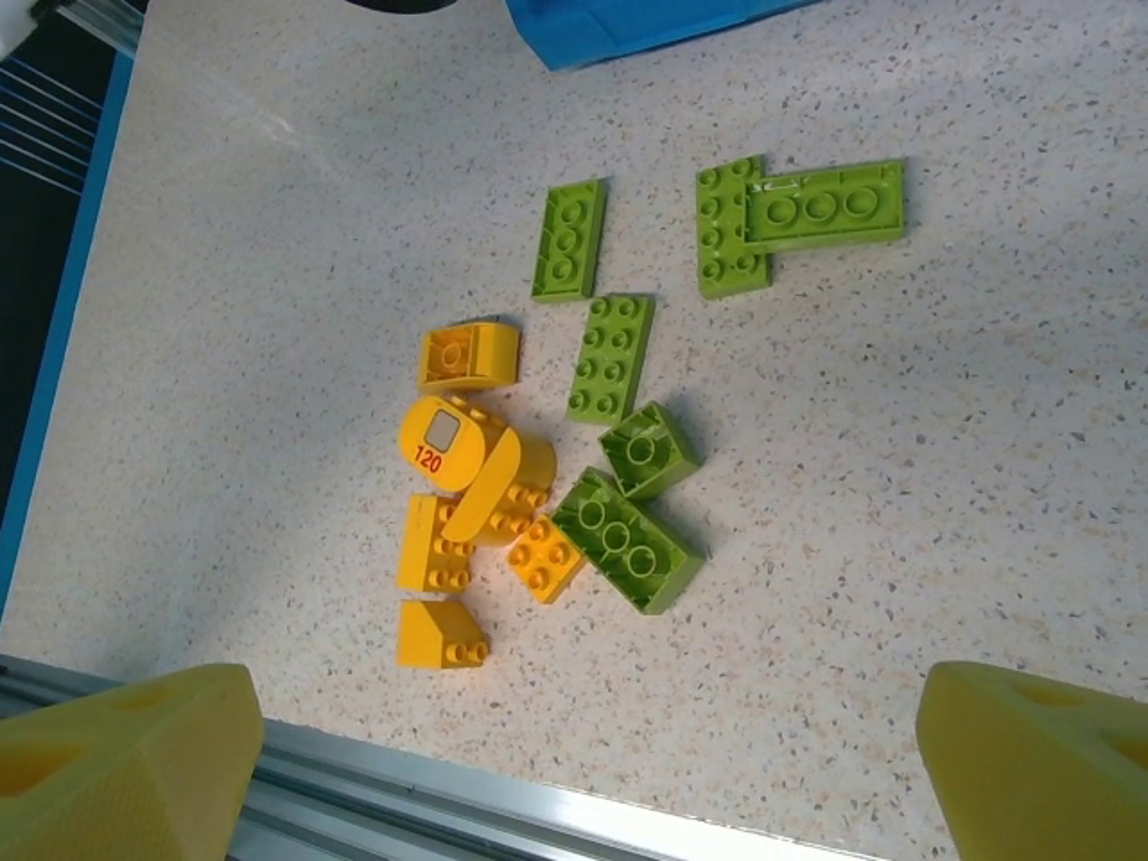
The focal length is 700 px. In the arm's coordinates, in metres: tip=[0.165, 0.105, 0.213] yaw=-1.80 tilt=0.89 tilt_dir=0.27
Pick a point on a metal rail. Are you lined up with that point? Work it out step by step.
Metal rail: pixel (359, 799)
Where the gripper would land if lowered vertically: (866, 662)
Error right in the image ≈ -0.270 m
Error up in the image ≈ -0.073 m
Image right, in the arm's axes = (cos(yaw), sin(yaw)) = (cos(-1.80), sin(-1.80)) = (-0.227, -0.974)
Image up, in the arm's axes = (-sin(yaw), cos(yaw)) = (0.974, -0.227)
Move = error right · image right + error up · image up = -0.270 · (-0.227, -0.974) + (-0.073) · (0.974, -0.227) = (-0.010, 0.280) m
New position = tip + move = (0.165, 0.105) + (-0.010, 0.280) = (0.155, 0.385) m
Distance to move = √((-0.010)² + 0.280²) = 0.280 m
Lined up (within 0.02 m)? 0.280 ≥ 0.02, so no
